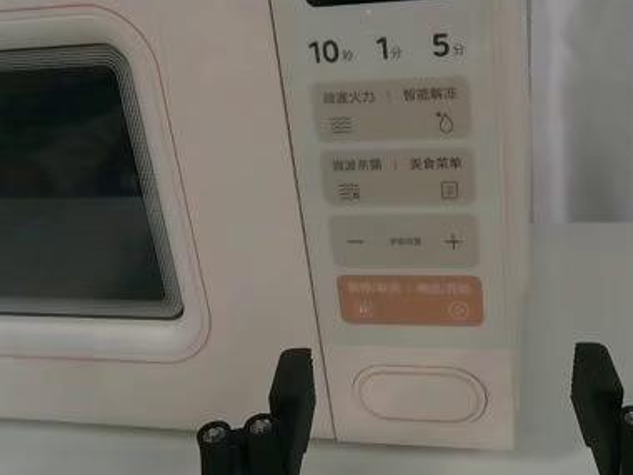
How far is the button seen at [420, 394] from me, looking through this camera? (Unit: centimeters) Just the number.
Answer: 27.6
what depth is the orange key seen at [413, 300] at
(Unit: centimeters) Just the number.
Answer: 26.1
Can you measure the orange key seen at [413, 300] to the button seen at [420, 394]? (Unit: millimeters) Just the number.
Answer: 46
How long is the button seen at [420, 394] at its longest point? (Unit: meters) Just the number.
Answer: 0.057
